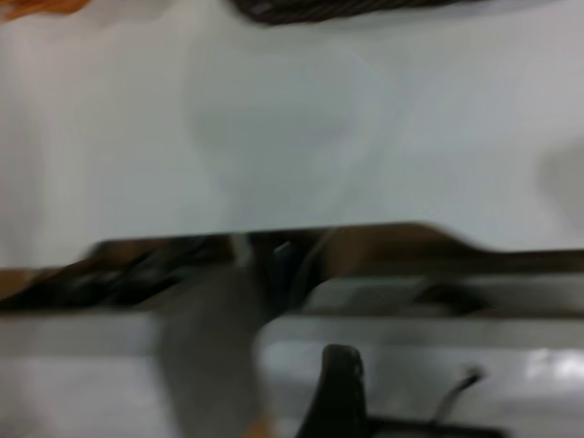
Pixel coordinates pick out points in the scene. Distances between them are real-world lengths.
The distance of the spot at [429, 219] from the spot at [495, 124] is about 3 in.
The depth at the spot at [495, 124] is 16 in.
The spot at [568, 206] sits 15 in from the camera.
